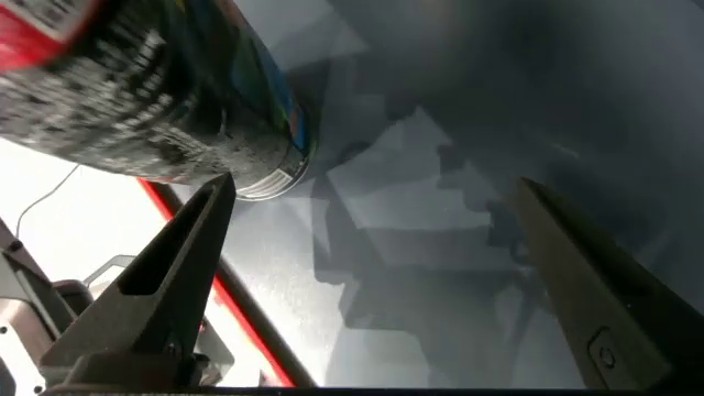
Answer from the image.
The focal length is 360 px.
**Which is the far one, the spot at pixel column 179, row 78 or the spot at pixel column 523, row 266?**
The spot at pixel column 523, row 266

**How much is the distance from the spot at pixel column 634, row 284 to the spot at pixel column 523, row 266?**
13 centimetres

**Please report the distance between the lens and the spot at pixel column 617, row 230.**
20 centimetres

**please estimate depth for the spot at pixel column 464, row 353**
20 centimetres

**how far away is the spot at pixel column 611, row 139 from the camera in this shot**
21 centimetres

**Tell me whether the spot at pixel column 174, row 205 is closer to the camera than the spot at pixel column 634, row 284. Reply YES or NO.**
NO

